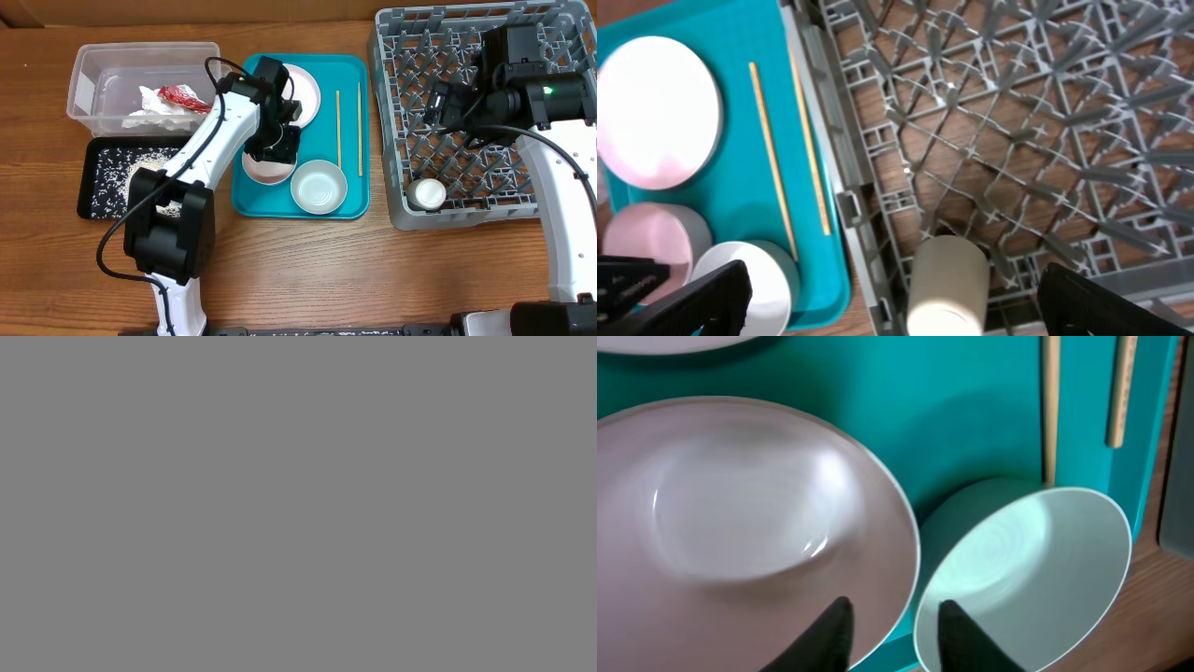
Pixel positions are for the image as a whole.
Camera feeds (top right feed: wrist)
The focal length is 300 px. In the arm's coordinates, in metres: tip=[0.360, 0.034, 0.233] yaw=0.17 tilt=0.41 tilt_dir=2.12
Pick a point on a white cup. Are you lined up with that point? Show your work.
White cup: at (947, 279)
Where the gripper would land: (928, 189)
Gap right in the image ≈ 0.019 m
Gap up in the image ≈ -0.058 m
Image right, in the arm's axes = (cos(yaw), sin(yaw)) = (cos(0.17), sin(0.17)) = (0.986, 0.169)
Image up, in the arm's axes = (-sin(yaw), cos(yaw)) = (-0.169, 0.986)
Move = gap right · image right + gap up · image up = 0.019 · (0.986, 0.169) + (-0.058) · (-0.169, 0.986) = (0.029, -0.054) m
Target = tip + move = (0.360, 0.034) + (0.029, -0.054) = (0.389, -0.020) m
Distance to move = √(0.029² + (-0.054)²) = 0.061 m
Lined up (within 0.02 m)? 0.061 ≥ 0.02, so no
